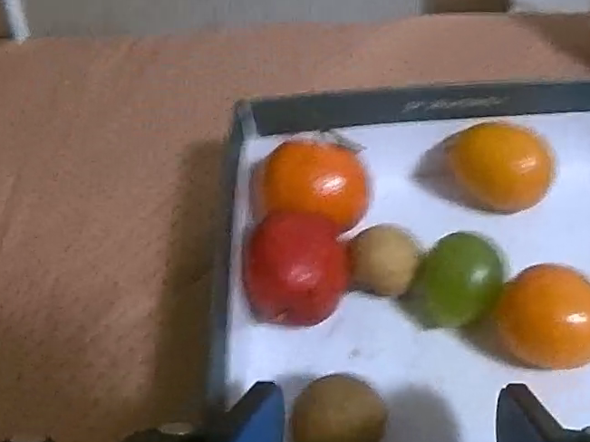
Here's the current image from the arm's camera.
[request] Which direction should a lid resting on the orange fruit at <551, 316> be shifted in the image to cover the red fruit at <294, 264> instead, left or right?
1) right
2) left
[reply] 2
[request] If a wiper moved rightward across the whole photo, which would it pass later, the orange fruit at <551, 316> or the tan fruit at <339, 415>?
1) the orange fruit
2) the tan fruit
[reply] 1
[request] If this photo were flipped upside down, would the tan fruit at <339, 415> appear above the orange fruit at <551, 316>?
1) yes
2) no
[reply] 1
